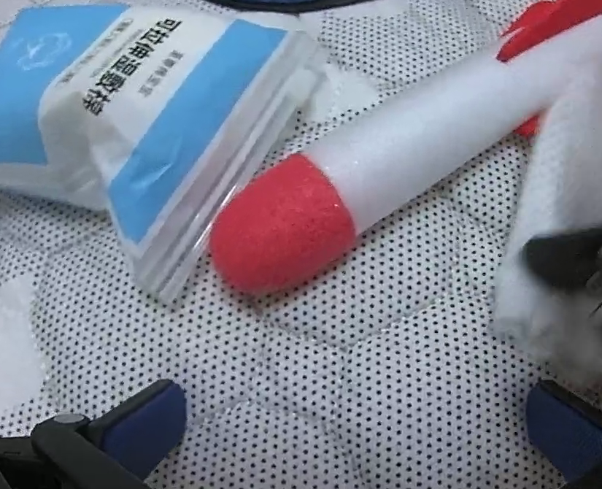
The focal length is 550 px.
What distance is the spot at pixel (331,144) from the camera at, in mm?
146 mm
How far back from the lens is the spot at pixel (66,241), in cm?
17.5 cm
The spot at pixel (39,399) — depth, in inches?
6.0 in
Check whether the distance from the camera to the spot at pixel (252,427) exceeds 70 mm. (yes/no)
Yes
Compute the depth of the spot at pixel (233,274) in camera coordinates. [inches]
5.6 in
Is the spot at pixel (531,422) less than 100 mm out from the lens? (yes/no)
No
